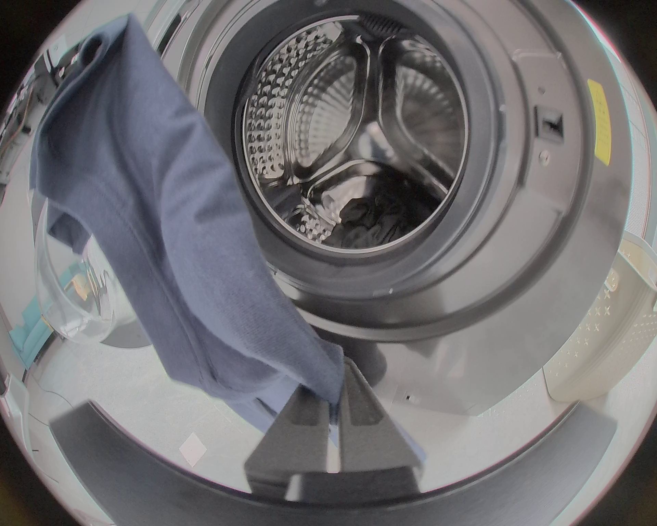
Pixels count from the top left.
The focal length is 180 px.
Prompt: Which one is closer to the lens, the drum at (356, 137) or the spot at (308, 255), in this image?
Response: the spot at (308, 255)

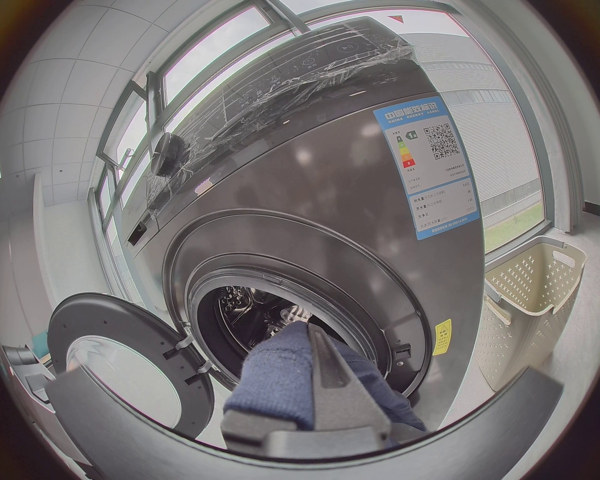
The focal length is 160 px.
Prompt: Which one is closer to the lens, the spot at (422, 135) or the spot at (226, 127), in this image?
Response: the spot at (422, 135)

